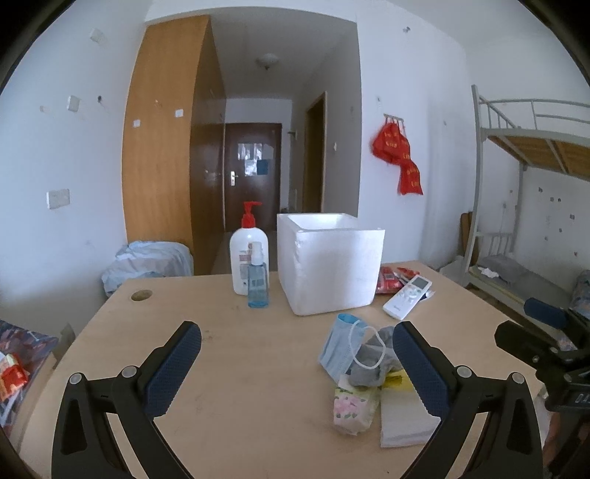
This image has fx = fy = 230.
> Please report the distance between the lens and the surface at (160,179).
1375 millimeters.
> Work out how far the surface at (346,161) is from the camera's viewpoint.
1803 millimeters.
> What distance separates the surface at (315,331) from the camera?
373 millimeters.
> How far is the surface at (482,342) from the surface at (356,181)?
1576 millimeters.
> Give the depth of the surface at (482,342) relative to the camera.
298 millimeters.
